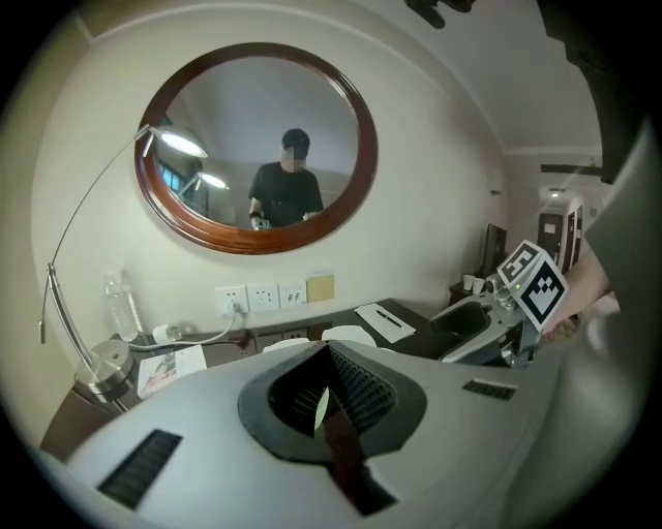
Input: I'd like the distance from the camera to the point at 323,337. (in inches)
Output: 16.4in
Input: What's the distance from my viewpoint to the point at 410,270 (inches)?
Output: 28.8in
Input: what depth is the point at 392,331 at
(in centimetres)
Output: 45.3cm
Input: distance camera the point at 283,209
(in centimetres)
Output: 43.3cm
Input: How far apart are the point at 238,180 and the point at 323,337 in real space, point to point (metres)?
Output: 0.498m
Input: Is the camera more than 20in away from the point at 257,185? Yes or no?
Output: no
